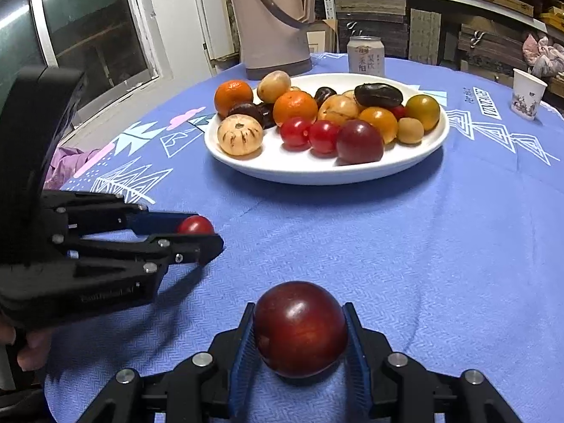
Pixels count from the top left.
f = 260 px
As for the dark red plum @ column 301, row 328 and the tomato @ column 195, row 224, the farther away is the tomato.
To fit around the dark red plum @ column 301, row 328, the fingers should spread 0.04 m.
